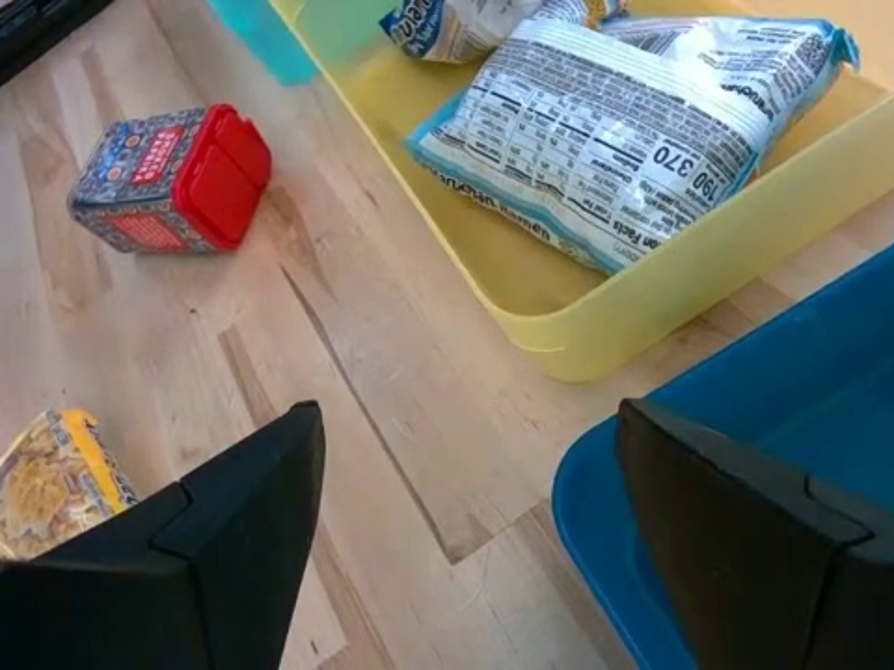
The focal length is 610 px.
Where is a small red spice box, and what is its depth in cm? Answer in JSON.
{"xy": [166, 192], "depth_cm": 28.1}
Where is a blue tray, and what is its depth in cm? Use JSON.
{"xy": [822, 389], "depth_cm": 17.8}
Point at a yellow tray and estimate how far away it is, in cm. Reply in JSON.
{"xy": [582, 319], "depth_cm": 16.3}
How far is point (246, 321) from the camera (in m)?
0.29
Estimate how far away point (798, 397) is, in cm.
17.6
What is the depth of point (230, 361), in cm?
28.1
